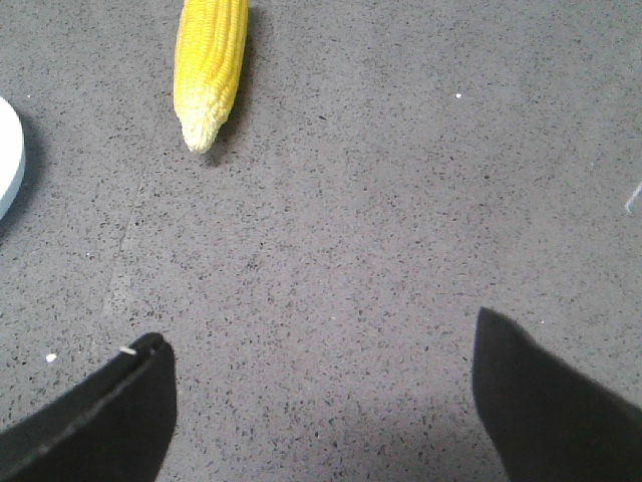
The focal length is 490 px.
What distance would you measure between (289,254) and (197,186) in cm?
8.4

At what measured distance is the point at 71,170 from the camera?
1.131 feet

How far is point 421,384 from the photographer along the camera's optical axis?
0.261 m

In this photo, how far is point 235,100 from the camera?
37.9cm

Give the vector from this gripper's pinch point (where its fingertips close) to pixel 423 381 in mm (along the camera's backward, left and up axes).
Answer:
(-145, -53, -48)

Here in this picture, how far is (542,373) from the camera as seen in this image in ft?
0.290

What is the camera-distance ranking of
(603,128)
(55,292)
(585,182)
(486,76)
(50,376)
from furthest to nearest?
1. (486,76)
2. (603,128)
3. (585,182)
4. (55,292)
5. (50,376)

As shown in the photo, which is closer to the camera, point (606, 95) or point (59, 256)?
point (59, 256)

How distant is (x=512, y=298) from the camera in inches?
11.22

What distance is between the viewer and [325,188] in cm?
33.1

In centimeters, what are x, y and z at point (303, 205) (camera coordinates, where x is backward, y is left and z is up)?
(-32.4, 1.0, 1.6)

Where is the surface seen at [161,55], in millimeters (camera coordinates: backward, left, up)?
(-409, 129, 142)

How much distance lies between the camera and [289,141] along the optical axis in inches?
13.99

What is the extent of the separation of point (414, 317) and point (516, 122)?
0.173 meters

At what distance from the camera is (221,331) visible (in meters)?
0.279

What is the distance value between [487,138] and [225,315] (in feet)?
0.715

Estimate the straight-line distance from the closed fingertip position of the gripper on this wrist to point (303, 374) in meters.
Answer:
0.156

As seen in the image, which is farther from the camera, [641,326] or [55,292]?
[55,292]

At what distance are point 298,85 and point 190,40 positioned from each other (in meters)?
0.085

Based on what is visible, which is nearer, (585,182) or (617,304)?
(617,304)

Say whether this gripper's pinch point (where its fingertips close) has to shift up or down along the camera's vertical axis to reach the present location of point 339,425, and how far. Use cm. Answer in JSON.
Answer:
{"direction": "down", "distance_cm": 6.7}

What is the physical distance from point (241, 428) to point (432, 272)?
138 mm

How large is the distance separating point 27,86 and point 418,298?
0.341 meters

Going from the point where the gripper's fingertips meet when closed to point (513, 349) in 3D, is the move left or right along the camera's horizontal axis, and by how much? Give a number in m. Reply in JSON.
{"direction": "right", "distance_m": 0.035}

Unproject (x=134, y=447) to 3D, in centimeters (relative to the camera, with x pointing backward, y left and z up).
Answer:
(-9.4, 3.4, -4.1)

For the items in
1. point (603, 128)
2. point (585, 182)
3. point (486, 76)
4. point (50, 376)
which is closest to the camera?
point (50, 376)

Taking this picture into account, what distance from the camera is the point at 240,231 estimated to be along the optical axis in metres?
0.315
